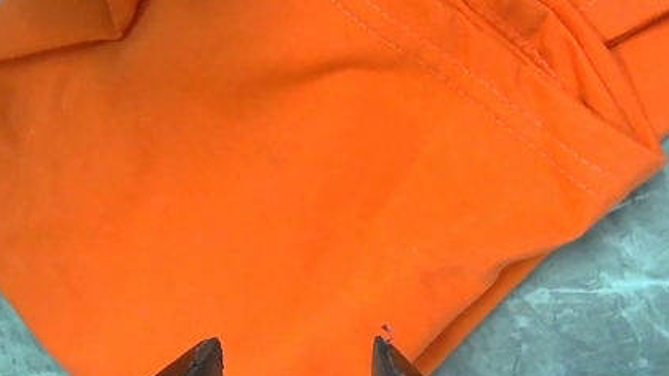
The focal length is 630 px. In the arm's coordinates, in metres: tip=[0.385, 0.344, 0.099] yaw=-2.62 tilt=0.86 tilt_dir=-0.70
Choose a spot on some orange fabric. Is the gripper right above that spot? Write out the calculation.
Orange fabric: at (284, 128)
Going straight down, the gripper lands at: (366, 323)
Offset right in the image: about -0.029 m
Offset up in the image: about 0.063 m
Image right, in the arm's axes = (cos(yaw), sin(yaw)) = (cos(-2.62), sin(-2.62)) = (-0.867, -0.498)
Image up, in the arm's axes = (-sin(yaw), cos(yaw)) = (0.498, -0.867)
Move = offset right * image right + offset up * image up = -0.029 * (-0.867, -0.498) + 0.063 * (0.498, -0.867) = (0.057, -0.040) m
Target = tip + move = (0.385, 0.344) + (0.057, -0.040) = (0.442, 0.304) m
Distance to move = sqrt(0.057^2 + (-0.040)^2) = 0.070 m
Lined up (within 0.02 m)? 0.070 >= 0.02, so no
